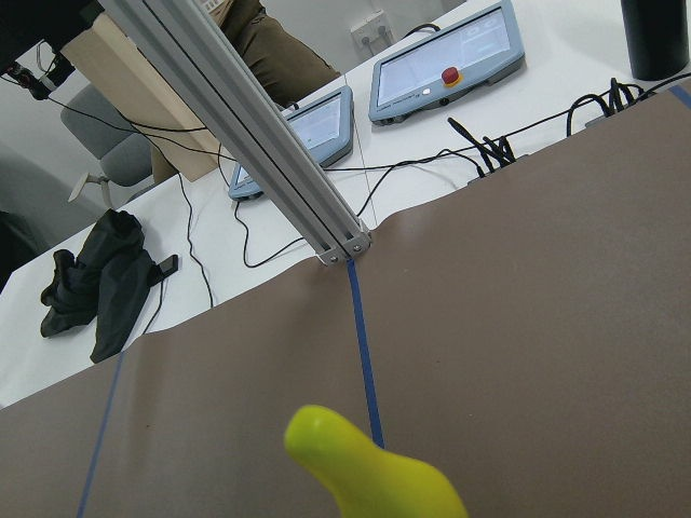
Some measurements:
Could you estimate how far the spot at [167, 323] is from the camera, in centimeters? 94.2cm
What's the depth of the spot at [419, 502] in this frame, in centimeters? 13.5cm
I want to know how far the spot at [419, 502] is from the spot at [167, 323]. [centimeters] 88.4cm
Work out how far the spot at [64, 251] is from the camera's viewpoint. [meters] 1.151m
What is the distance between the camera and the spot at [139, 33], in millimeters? 415mm
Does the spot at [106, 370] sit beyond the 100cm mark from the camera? no
